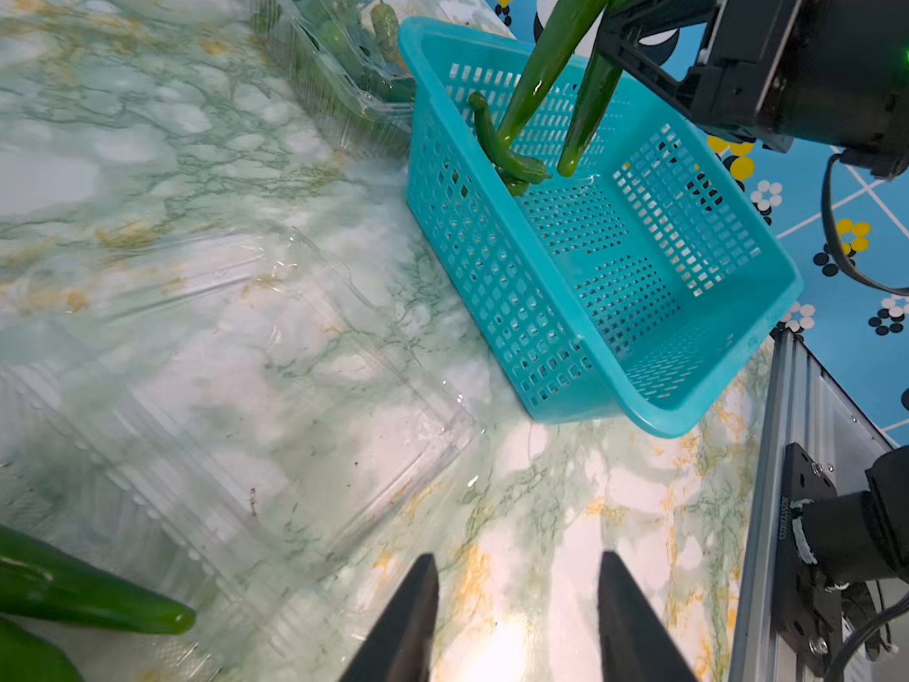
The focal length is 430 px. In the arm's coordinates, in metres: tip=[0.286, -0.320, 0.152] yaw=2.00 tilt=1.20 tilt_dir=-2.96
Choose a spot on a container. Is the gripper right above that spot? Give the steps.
Container: pixel (7, 425)
Where the gripper would land: (341, 631)
Error right in the picture ≈ -0.137 m
Error up in the picture ≈ 0.055 m
Picture right, in the arm's axes = (cos(yaw), sin(yaw)) = (cos(2.00), sin(2.00)) = (-0.416, 0.909)
Picture up, in the arm's axes = (-sin(yaw), cos(yaw)) = (-0.909, -0.416)
Move = error right × picture right + error up × picture up = -0.137 × (-0.416, 0.909) + 0.055 × (-0.909, -0.416) = (0.007, -0.147) m
Goal = tip + move = (0.286, -0.320) + (0.007, -0.147) = (0.293, -0.467) m
Length of the move = √(0.007² + (-0.147)²) = 0.147 m
Lined up (within 0.02 m)? 0.147 ≥ 0.02, so no
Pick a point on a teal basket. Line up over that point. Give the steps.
Teal basket: pixel (628, 283)
Where the gripper would land: (341, 631)
Error right in the picture ≈ 0.218 m
Error up in the picture ≈ 0.287 m
Picture right, in the arm's axes = (cos(yaw), sin(yaw)) = (cos(2.00), sin(2.00)) = (-0.416, 0.909)
Picture up, in the arm's axes = (-sin(yaw), cos(yaw)) = (-0.909, -0.416)
Move = error right × picture right + error up × picture up = 0.218 × (-0.416, 0.909) + 0.287 × (-0.909, -0.416) = (-0.352, 0.079) m
Goal = tip + move = (0.286, -0.320) + (-0.352, 0.079) = (-0.066, -0.241) m
Length of the move = √((-0.352)² + 0.079²) = 0.361 m
Lined up to begin with (within 0.02 m)? 0.361 ≥ 0.02, so no
